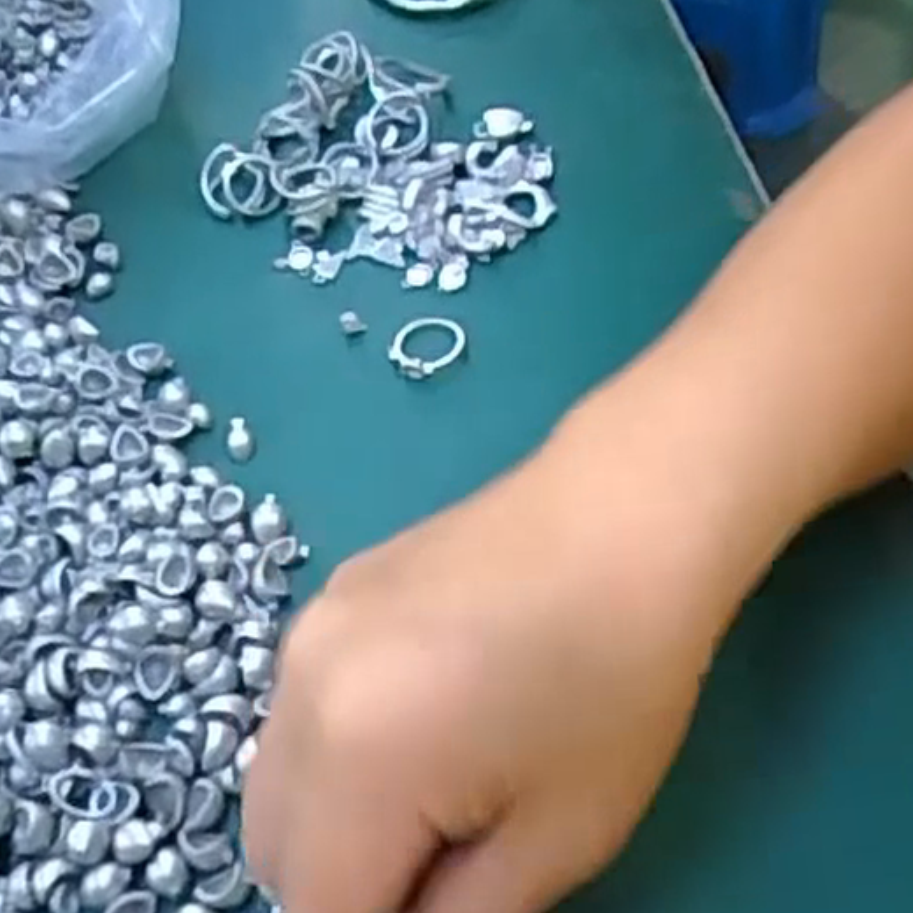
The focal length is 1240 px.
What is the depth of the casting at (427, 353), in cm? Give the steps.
Endpoints: (386, 349), (466, 349)
True size ≈ 2.3 cm
Size in the image = 466 − 386 = 80 px
Distance from the camera = focal length × true size / size in the image = 1240 × 2.3 / 80 = 35.6 cm
